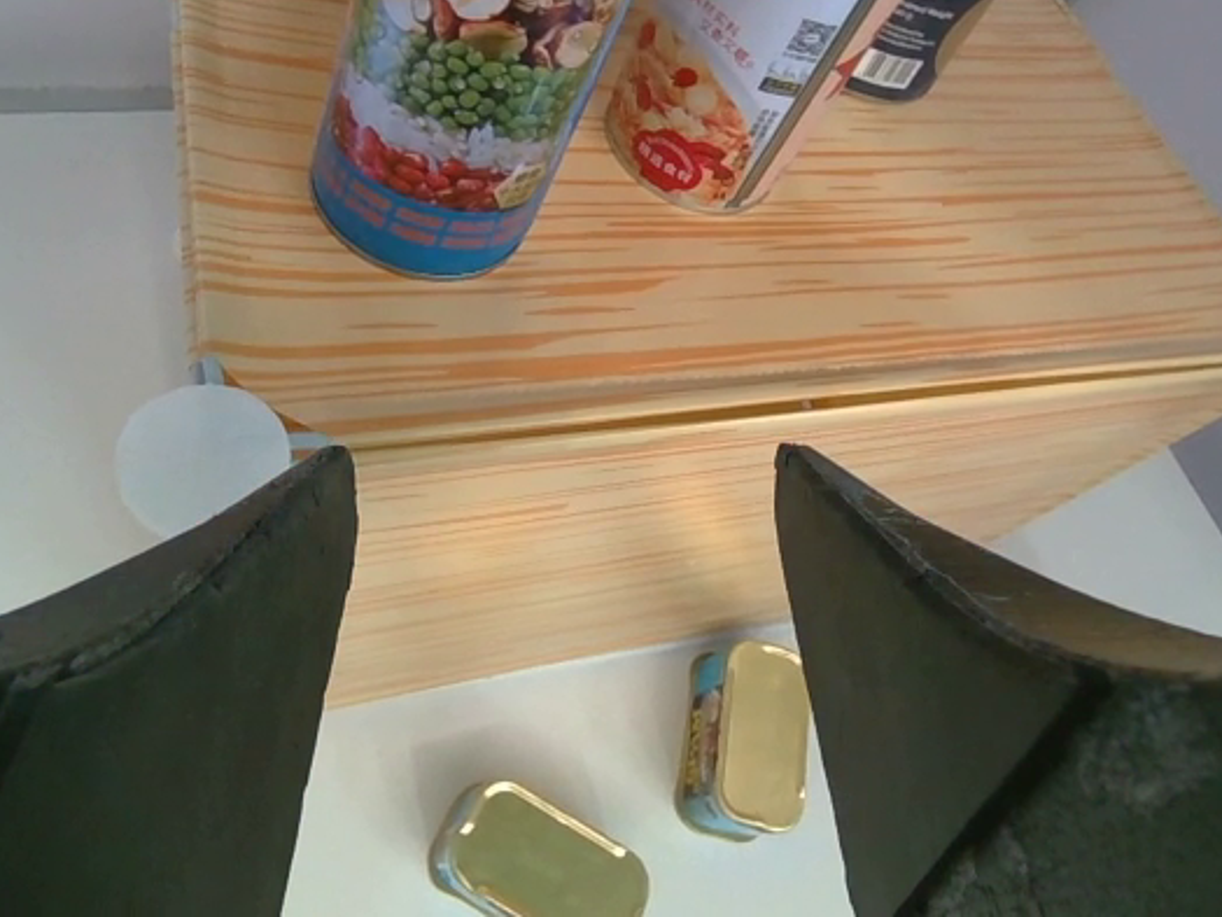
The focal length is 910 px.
The gold tin at (x=742, y=782) — how wide is it in reality?
(A) 62 mm
(B) 44 mm
A
What's the depth of the gold tin at (x=742, y=782) in this frame?
(A) 467 mm
(B) 839 mm
(C) 261 mm
(D) 1504 mm
A
Please tell me how long the gold tin at (x=742, y=782) is.
(A) 183 mm
(B) 100 mm
B
